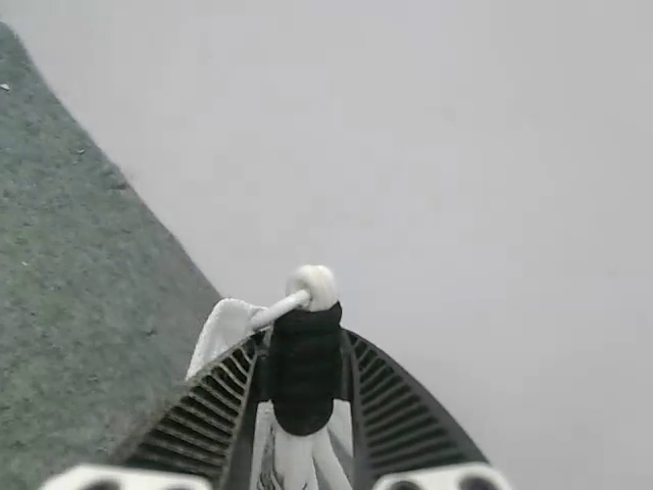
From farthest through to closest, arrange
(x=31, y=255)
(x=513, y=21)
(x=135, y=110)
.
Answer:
(x=135, y=110) → (x=31, y=255) → (x=513, y=21)

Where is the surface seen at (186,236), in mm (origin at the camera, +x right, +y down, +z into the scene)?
(-168, -10, 514)

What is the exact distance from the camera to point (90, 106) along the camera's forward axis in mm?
536

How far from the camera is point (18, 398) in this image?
312mm

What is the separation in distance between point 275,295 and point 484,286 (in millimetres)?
208

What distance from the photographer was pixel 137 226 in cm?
47.3

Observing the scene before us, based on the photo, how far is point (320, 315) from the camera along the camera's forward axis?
0.121m

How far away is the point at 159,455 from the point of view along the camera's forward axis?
0.080m

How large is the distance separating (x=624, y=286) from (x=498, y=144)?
0.145m

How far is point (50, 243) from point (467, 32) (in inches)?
15.09

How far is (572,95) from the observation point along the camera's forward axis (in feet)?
1.101

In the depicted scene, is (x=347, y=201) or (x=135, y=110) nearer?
(x=347, y=201)

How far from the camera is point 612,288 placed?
358 mm

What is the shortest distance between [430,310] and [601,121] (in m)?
0.201

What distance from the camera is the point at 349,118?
15.74 inches

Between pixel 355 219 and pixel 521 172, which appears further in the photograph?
pixel 355 219

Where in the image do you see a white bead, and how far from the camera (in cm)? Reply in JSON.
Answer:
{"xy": [311, 285], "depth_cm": 12.3}

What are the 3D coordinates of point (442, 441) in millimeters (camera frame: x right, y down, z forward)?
(19, 36, 85)
